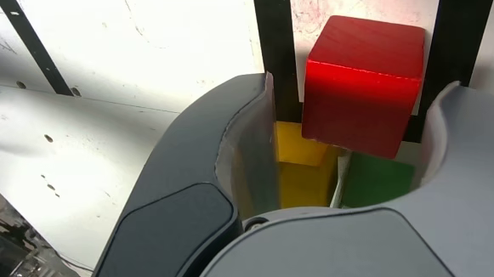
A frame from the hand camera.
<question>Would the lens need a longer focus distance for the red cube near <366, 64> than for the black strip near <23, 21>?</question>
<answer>no</answer>
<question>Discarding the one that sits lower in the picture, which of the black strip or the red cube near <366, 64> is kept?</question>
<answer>the black strip</answer>
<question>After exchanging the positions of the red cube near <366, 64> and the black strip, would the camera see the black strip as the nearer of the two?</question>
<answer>yes</answer>
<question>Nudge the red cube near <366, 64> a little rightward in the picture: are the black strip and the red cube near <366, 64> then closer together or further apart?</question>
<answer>further apart</answer>
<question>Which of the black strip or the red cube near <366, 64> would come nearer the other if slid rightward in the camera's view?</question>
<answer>the black strip</answer>
